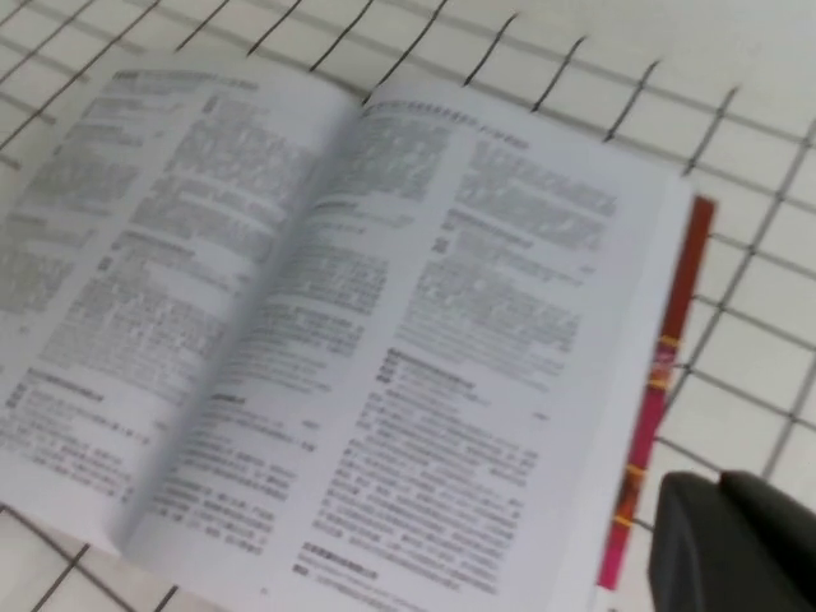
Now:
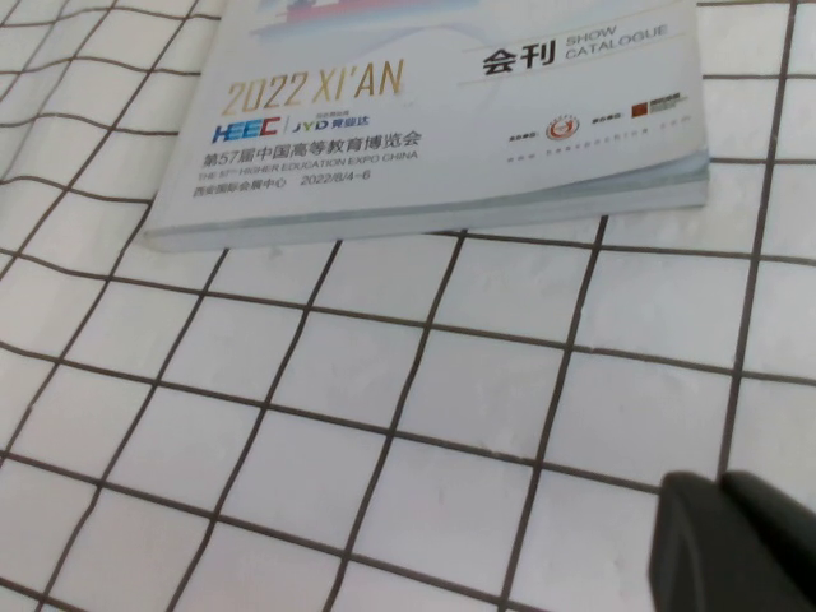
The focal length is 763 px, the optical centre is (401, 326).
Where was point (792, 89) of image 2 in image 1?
out of view
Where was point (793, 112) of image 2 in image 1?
out of view
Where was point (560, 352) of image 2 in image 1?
out of view
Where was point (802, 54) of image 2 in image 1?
out of view
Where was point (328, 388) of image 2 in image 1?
out of view
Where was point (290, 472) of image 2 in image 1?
out of view
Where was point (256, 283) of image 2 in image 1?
out of view
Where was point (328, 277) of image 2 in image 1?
out of view
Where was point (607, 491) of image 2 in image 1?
out of view
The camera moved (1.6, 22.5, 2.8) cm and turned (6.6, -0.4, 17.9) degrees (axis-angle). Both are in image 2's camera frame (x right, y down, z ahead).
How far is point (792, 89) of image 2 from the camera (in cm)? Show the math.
Same point in image 1: out of view, so can't triangulate
Depth by eye ~ 28.0 cm
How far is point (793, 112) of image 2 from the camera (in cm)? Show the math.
Same point in image 1: out of view, so can't triangulate
Depth by eye ~ 27.4 cm
